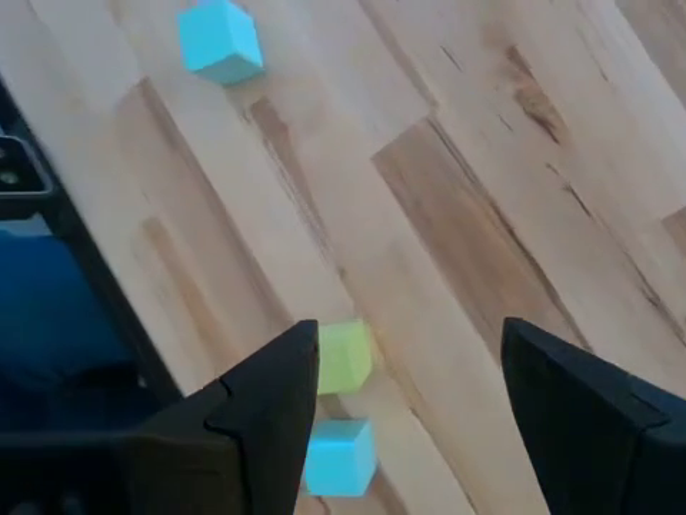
If the arm must grab whichever item is horizontally nearer the left edge of the image, which does it take, the yellow-green block at (345, 338) or the teal block at (217, 36)?
(a) the teal block (b) the yellow-green block
a
In an unmirrored copy of the camera image, which side of the yellow-green block at (345, 338) would the teal block at (217, 36) appear on: right or left?
(a) left (b) right
a
